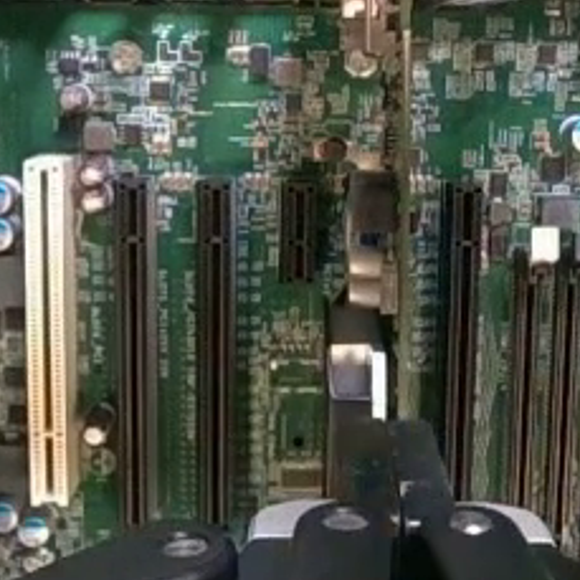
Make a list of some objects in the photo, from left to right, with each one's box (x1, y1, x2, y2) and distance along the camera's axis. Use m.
1. white PCI slot: [23, 154, 81, 504]; 0.240 m
2. black memory slot: [111, 175, 160, 527]; 0.246 m
3. black memory slot: [195, 177, 236, 524]; 0.246 m
4. black memory slot: [279, 180, 319, 284]; 0.248 m
5. black memory slot: [438, 182, 484, 499]; 0.246 m
6. black memory slot: [504, 251, 547, 507]; 0.252 m

